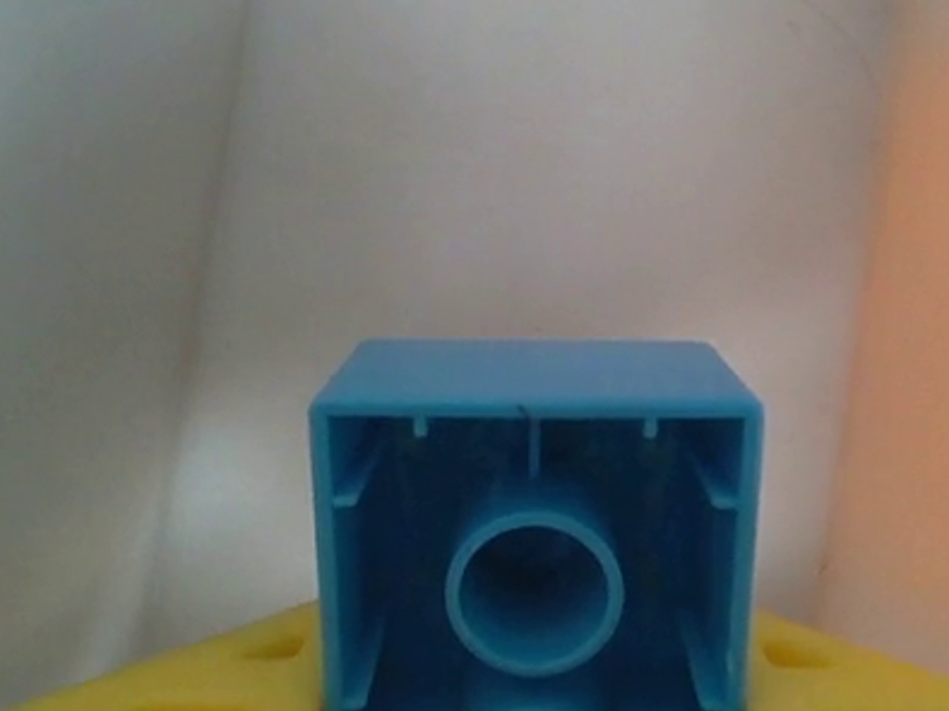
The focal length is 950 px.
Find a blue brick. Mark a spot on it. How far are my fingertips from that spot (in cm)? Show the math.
Where the fingertips would meet: at (537, 650), depth ≈ 9.4 cm
Blue brick: at (536, 508), depth ≈ 7.3 cm
Forward = object depth - fingertip depth = 7.3 - 9.4 = -2.1 cm
Right of the fingertips ≈ 0.0 cm
Down from the fingertips ≈ -1.9 cm
Straight-line distance = √(forward² + right² + down²) = √((-2.1)² + 0.0² + (-1.9)²) = 2.8 cm
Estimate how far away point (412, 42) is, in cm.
14.0
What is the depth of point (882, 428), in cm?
14.0
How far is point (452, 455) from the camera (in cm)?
8.2
